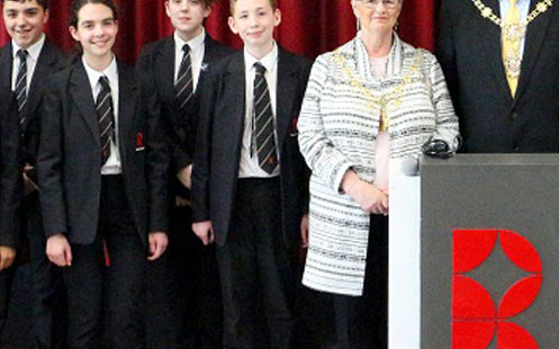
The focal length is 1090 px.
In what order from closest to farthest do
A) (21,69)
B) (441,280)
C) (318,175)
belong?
(441,280) → (318,175) → (21,69)

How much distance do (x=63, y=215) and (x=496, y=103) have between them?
4.51 feet

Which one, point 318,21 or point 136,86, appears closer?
point 136,86

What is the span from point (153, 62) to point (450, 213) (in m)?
1.54

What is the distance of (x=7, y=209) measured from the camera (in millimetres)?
3520

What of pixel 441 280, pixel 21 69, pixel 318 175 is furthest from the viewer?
pixel 21 69

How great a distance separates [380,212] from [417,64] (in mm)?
462

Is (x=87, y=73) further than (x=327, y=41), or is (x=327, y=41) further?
(x=327, y=41)

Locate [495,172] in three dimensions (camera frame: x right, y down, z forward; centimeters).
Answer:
(52, 0, 263)

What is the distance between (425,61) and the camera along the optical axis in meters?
3.28

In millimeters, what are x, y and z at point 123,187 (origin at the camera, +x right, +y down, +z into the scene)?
(-476, 37, 3446)

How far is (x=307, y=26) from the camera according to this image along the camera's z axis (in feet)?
14.5

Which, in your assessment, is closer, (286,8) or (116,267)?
(116,267)

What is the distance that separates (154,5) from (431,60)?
1.61 meters

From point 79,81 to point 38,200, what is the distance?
0.50 metres

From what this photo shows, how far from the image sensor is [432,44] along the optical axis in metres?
4.35

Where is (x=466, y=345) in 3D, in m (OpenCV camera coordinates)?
(0.46, 0.42, 2.68)

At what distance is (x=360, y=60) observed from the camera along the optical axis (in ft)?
10.6

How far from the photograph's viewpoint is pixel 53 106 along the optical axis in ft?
11.2

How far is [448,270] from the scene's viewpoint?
8.76 feet

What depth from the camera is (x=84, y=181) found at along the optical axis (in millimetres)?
3391

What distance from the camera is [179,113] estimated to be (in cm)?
374

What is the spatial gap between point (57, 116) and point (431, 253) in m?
1.33
